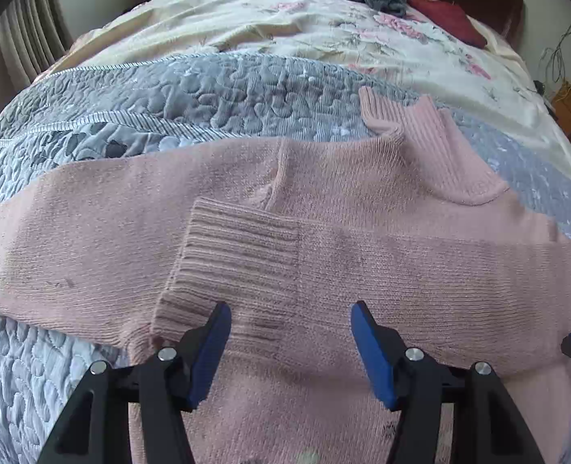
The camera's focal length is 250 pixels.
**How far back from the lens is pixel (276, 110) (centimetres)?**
Approximately 23.5 cm

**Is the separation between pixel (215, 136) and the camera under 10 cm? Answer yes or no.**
No

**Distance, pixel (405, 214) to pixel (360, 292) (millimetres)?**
Approximately 80 mm

